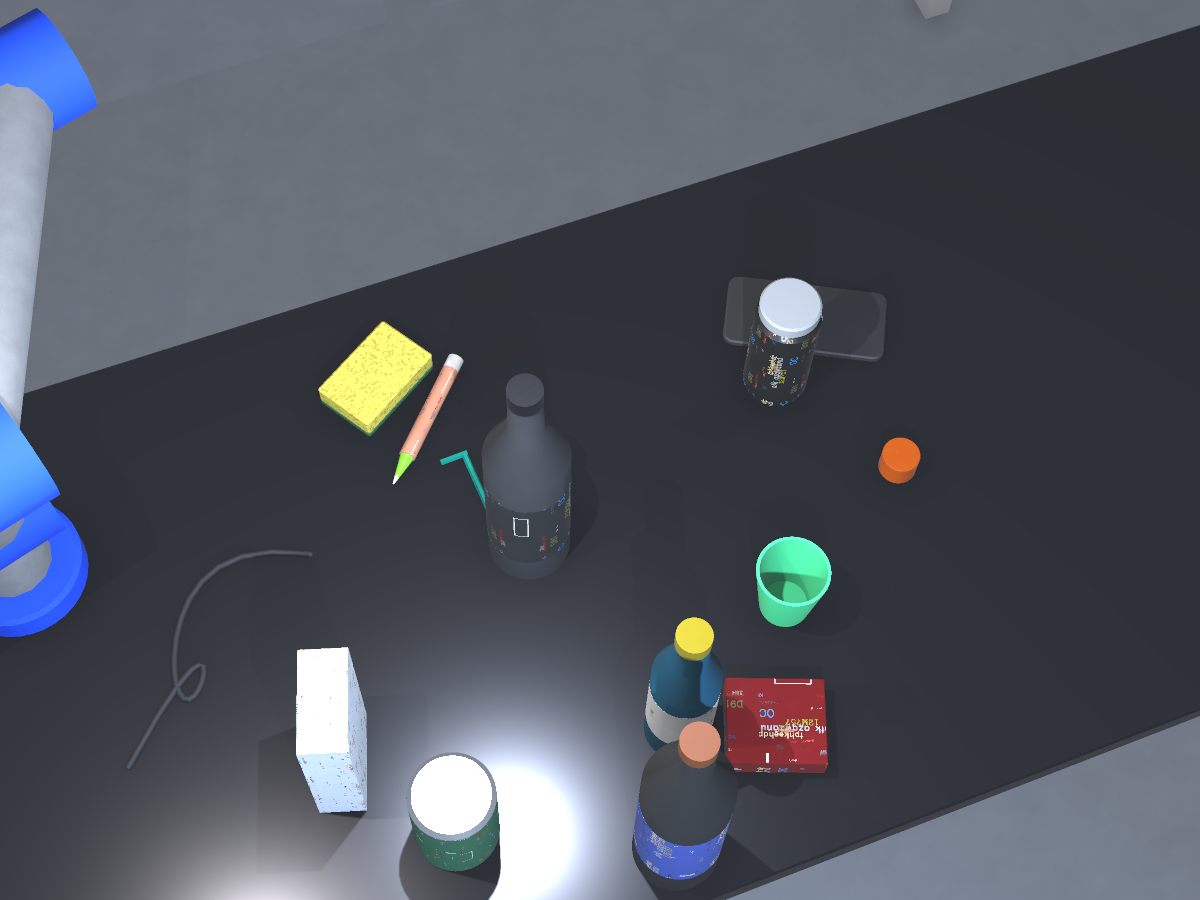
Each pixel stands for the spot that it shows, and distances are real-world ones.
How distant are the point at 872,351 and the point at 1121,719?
42.2 centimetres

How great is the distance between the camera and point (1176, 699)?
5.615ft

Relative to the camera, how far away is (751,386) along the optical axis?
1.818 meters

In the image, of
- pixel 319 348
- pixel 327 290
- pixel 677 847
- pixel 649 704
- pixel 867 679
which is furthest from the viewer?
pixel 327 290

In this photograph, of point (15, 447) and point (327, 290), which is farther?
point (327, 290)

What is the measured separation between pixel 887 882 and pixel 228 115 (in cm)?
143.8

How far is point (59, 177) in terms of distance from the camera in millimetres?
2731

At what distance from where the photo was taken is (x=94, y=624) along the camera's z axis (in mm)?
1720

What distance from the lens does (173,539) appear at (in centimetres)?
175.9

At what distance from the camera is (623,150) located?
277.4 centimetres

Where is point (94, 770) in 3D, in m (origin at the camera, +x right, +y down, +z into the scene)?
(-0.443, 0.281, 1.660)

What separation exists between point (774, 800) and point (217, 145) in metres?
1.509

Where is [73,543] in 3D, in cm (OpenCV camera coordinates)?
(-47.7, 8.5, 171.7)

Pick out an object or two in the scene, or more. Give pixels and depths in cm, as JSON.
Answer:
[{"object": "cylinder", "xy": [899, 460], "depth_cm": 178.1}, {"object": "bottle", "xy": [527, 485], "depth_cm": 157.5}]

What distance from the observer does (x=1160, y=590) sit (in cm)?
175.8

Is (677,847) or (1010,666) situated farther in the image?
(1010,666)

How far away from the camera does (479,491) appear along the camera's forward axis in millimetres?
1781

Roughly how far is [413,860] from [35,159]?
0.665 m
